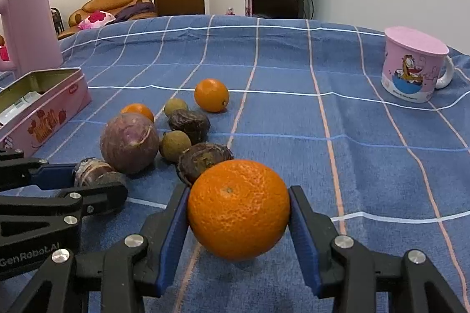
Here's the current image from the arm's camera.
Would denying that the pink cartoon mug is to the left of the tall pink kettle be a mistake? Answer in JSON.
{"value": "no"}

Which half of the picture (right or left) would you mask so that the tall pink kettle disappears? Answer in JSON.
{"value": "left"}

Someone faces the lens and wants the large orange at <239, 200>. Starting from the pink cartoon mug, which way should they reach, their left or right? Answer in JSON.
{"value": "right"}

To make the pink cartoon mug as far from the camera as the large orange at <239, 200>, which way would the pink cartoon mug need to move, toward the camera or away from the camera? Answer in JSON.
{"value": "toward the camera"}

Suppose someone insists the pink cartoon mug is not farther from the camera than the tall pink kettle. Are they wrong or right? Answer in JSON.
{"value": "right"}

